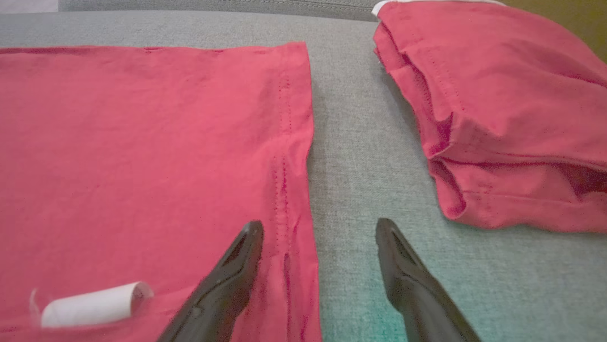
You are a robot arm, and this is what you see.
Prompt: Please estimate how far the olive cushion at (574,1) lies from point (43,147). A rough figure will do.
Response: 23 inches

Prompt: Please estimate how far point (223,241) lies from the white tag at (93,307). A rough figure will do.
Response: 2 inches

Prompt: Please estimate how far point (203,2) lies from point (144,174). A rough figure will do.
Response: 15 inches

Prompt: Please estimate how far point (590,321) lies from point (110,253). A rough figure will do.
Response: 8 inches

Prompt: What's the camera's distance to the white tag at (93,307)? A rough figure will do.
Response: 3 inches

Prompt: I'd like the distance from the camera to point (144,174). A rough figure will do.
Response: 5 inches

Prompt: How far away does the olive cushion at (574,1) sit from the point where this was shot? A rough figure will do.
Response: 14 inches

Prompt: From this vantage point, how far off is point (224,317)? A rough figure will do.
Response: 3 inches

